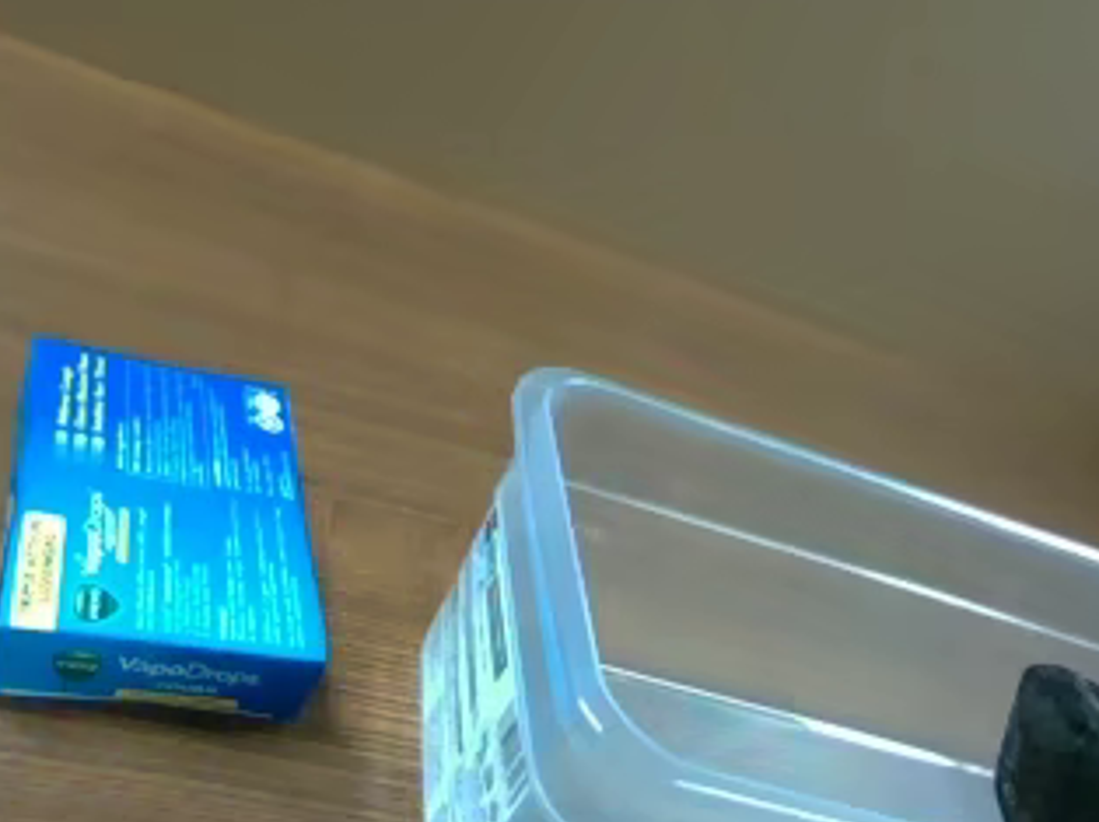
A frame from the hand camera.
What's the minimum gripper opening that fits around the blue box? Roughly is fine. I'd estimate 8 cm.
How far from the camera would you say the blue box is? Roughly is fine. About 28 cm.
